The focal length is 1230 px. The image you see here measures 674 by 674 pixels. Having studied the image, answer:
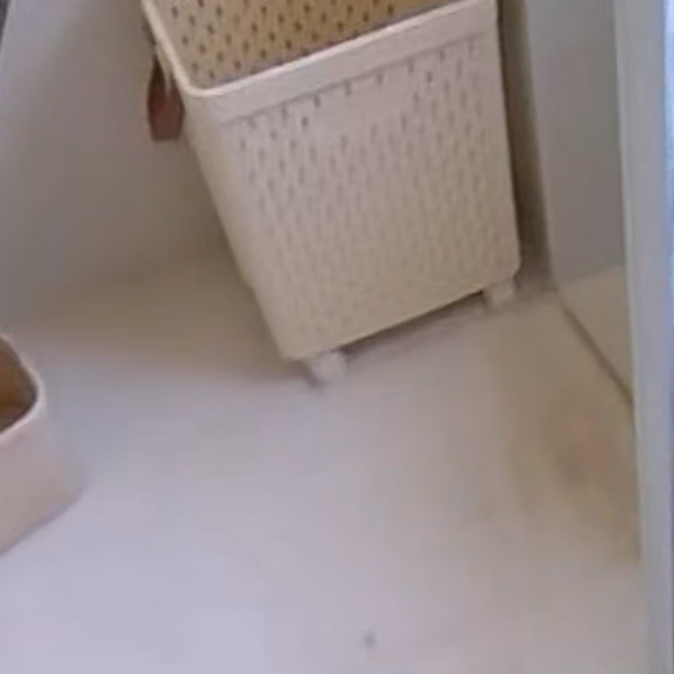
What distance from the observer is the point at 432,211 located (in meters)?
1.43

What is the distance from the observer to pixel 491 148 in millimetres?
1390

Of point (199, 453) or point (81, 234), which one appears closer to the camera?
point (199, 453)

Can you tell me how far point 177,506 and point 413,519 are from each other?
0.938 feet

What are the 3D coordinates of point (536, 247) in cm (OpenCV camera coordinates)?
(24.8, -11.1, 152.1)

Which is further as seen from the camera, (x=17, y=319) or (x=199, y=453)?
(x=17, y=319)

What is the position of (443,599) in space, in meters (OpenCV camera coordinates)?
(0.122, 0.301, 1.394)

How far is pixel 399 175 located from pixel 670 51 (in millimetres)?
880

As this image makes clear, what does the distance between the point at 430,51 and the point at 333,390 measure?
1.622ft

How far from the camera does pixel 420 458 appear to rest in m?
1.50

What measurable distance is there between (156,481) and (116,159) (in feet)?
1.43

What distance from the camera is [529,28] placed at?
3.964 ft

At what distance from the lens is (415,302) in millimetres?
1529

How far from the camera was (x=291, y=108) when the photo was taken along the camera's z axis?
126.6cm

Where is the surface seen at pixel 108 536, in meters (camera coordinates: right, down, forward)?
(-0.271, 0.238, 1.477)

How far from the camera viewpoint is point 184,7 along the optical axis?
1.58 meters

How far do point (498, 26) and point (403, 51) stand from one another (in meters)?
0.10

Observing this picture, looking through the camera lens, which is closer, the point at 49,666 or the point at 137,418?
the point at 49,666

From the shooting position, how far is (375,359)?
159.8cm

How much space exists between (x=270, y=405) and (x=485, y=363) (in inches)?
11.01

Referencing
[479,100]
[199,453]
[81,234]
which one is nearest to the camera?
[479,100]

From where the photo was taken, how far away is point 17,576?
145.0 cm

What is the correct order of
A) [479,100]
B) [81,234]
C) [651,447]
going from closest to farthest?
[651,447]
[479,100]
[81,234]
